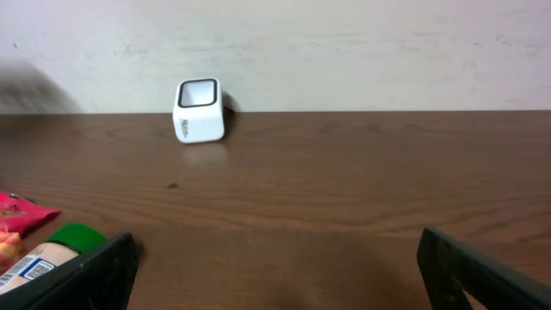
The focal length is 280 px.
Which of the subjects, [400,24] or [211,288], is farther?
[400,24]

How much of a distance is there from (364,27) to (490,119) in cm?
29.6

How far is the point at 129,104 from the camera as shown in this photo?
66.4cm

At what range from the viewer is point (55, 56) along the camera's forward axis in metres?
0.63

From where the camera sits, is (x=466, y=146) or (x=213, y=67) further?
(x=213, y=67)

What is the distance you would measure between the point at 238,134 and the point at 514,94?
542 mm

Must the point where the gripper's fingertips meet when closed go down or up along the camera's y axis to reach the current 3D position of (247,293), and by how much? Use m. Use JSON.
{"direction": "down", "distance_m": 0.095}

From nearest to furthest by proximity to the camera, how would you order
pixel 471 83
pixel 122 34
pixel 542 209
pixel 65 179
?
pixel 542 209 → pixel 65 179 → pixel 471 83 → pixel 122 34

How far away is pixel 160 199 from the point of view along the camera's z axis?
1.264 ft

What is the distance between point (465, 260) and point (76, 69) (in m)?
0.79

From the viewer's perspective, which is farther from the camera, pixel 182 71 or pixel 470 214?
pixel 182 71

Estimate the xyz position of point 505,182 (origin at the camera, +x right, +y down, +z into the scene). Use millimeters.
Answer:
(312, 38, 371)

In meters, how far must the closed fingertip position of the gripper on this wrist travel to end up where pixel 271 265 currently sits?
0.20

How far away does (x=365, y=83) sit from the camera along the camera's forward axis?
0.56 m

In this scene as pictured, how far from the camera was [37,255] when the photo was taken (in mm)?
229

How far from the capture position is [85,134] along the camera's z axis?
0.58 m

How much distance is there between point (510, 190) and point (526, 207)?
0.104 ft

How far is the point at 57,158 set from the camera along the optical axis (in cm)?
50.4

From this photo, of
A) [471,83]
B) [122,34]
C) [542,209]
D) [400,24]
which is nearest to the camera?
[542,209]

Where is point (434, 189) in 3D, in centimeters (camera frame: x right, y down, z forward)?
(21.4, 4.7, 36.8)

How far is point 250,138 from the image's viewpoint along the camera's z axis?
0.52 m

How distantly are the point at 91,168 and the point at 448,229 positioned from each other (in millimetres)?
528

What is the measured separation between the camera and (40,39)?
0.61m

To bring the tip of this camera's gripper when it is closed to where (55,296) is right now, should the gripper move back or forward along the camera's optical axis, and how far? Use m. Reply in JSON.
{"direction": "back", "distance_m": 0.034}

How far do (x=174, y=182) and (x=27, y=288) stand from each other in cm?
36.7

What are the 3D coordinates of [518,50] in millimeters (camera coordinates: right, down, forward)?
(444, -187, 499)

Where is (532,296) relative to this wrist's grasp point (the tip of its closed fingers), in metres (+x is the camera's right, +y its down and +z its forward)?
(0.052, -0.007, -0.040)
